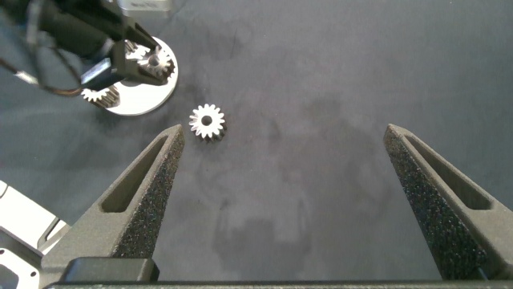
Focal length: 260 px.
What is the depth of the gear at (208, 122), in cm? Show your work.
Physical size ≈ 4.8 cm
Endpoints: (191, 125), (224, 120)
Size in pixels = sqrt((224 - 191)^2 + (125 - 120)^2) = 33 px
Distance = focal length * physical size / size in pixels = 260 * 4.8 / 33 = 37.8 cm
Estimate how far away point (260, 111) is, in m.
0.398
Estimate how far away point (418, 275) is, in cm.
34.4
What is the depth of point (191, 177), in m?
0.374
